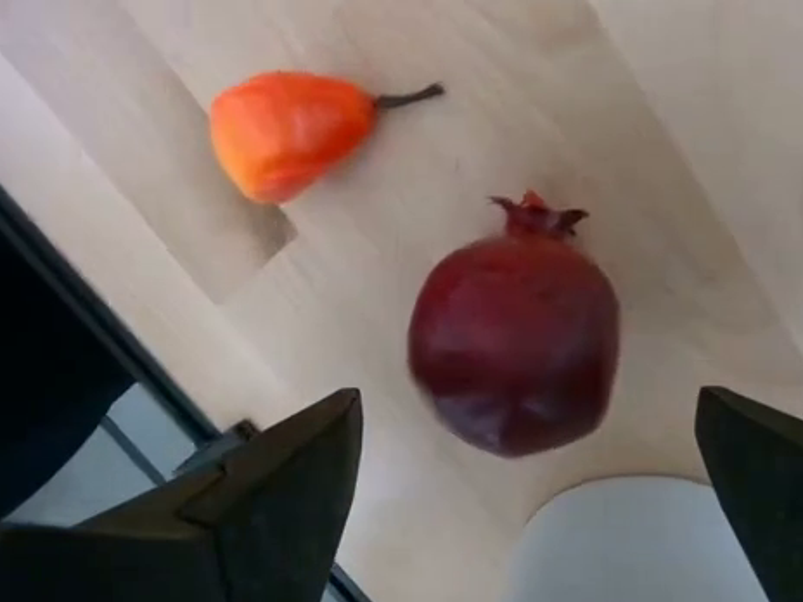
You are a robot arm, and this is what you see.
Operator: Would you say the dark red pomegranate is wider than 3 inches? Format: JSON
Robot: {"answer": false}
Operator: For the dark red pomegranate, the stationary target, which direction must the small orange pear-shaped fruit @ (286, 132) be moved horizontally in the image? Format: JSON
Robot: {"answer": "right"}
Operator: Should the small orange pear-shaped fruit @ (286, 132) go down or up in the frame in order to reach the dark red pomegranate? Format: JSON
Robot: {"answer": "down"}
